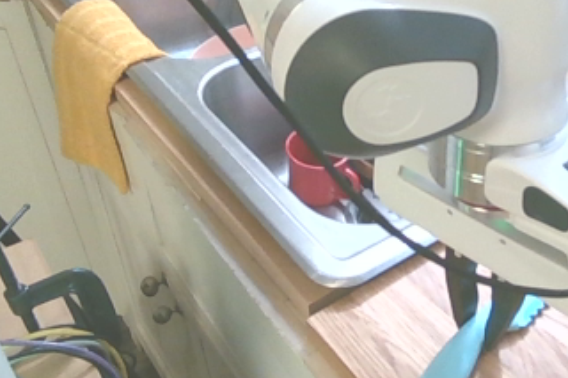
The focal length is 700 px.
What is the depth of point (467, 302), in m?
0.549
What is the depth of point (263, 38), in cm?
38.8
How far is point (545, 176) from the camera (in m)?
0.399
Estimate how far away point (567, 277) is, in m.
0.433
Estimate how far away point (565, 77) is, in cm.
39.4
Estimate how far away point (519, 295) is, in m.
0.486
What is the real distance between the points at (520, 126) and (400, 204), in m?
0.160
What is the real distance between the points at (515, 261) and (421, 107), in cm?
16.6
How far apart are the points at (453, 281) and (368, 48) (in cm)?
26.8
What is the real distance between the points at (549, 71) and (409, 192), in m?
0.172
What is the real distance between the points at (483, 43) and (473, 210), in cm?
16.4
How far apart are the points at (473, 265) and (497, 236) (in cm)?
7.4
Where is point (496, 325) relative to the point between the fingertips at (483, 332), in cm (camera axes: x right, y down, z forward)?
0.4, -1.5, -3.5
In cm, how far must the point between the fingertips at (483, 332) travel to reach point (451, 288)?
4.9
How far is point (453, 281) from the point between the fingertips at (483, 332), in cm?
5.6
